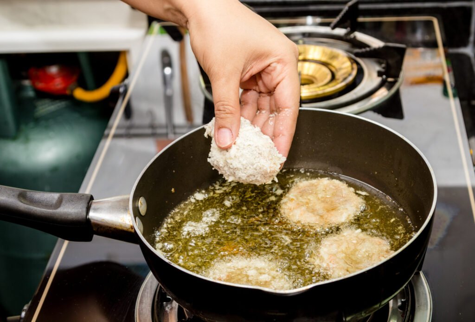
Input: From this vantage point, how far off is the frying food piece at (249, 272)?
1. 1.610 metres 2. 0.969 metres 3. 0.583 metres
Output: 3.
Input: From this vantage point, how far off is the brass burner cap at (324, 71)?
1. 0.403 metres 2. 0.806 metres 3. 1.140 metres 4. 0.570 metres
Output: 2.
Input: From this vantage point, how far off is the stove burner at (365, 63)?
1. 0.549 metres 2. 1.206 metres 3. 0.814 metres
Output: 3.
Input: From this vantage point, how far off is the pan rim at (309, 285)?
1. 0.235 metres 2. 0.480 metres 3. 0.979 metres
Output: 2.
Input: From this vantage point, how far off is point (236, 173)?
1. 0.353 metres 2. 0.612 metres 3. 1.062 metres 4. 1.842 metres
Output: 2.
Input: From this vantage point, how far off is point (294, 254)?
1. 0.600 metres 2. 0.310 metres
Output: 1.
